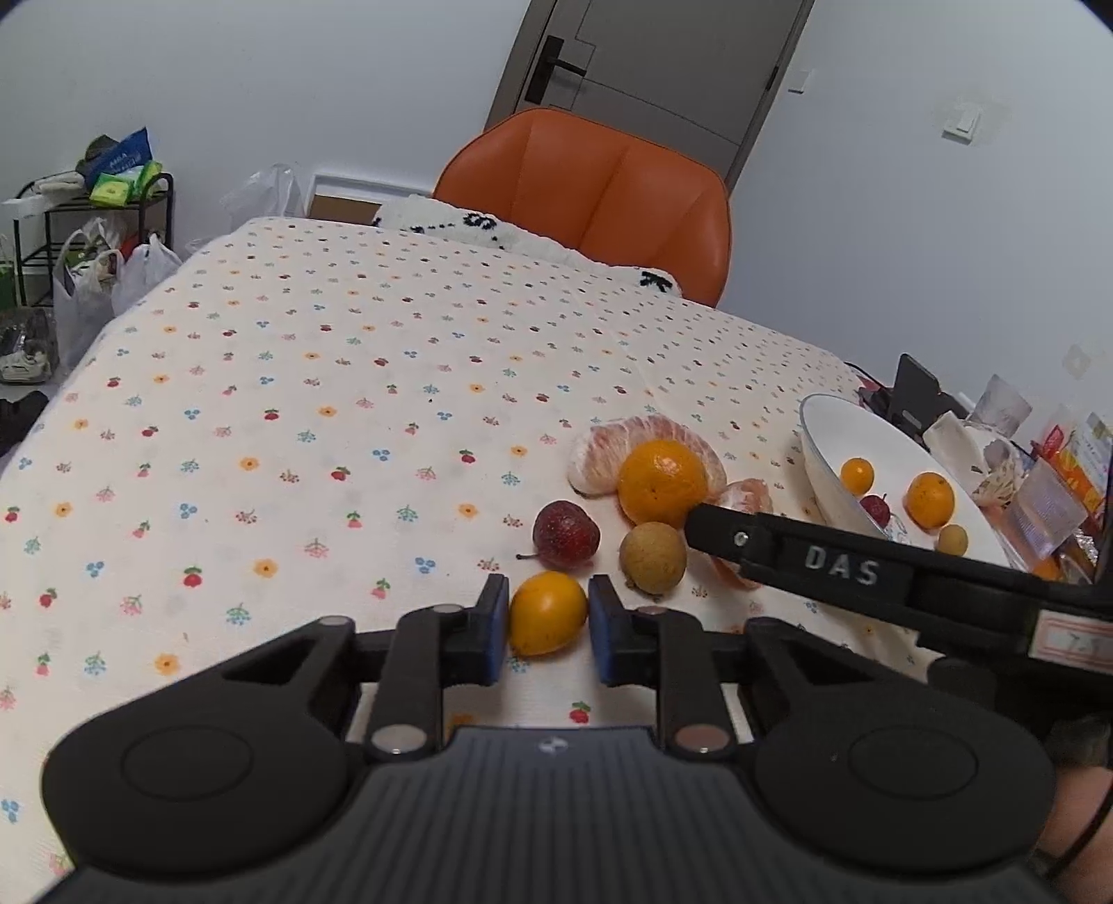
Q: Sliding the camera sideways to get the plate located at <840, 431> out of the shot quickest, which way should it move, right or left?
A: left
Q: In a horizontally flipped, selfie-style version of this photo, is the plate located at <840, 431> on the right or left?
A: left
